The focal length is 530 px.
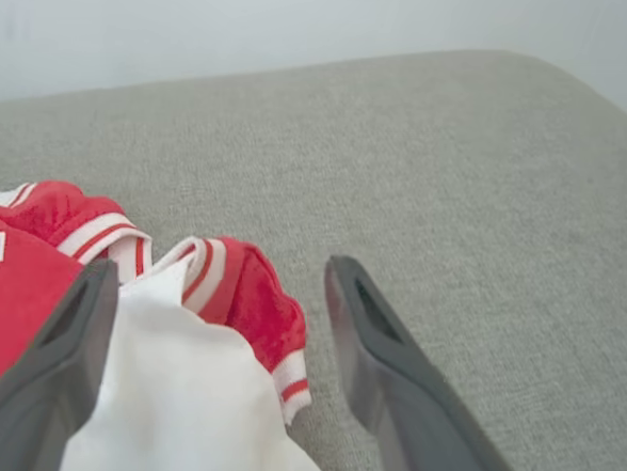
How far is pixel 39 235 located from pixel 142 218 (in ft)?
0.193

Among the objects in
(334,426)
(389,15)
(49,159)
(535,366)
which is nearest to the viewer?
(334,426)

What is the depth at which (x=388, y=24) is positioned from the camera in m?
0.589

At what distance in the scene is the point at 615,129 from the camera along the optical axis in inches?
15.01

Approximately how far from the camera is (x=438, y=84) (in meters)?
0.408

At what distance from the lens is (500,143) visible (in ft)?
1.127

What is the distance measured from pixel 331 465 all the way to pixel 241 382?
2.12 inches

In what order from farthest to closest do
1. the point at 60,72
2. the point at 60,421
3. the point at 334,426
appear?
the point at 60,72 > the point at 334,426 > the point at 60,421

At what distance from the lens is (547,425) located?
20.5cm

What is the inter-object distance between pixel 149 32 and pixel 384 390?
537mm

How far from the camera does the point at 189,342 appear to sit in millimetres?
153

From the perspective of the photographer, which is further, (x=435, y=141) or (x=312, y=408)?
(x=435, y=141)

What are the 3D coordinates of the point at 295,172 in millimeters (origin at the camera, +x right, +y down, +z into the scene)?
(-11, -37, 304)

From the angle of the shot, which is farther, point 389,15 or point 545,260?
point 389,15

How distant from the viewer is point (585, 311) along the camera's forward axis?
247mm

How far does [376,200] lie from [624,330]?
5.00 inches

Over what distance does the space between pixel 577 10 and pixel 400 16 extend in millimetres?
208

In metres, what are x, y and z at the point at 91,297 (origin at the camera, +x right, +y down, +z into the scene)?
(-0.041, 0.011, 0.091)

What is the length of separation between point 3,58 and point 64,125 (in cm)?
24.5

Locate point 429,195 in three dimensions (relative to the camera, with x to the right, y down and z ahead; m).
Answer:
(0.062, -0.022, 0.298)

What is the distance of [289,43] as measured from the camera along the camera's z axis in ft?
1.883

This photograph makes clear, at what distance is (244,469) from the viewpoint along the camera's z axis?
0.154 meters

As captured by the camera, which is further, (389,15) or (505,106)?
(389,15)
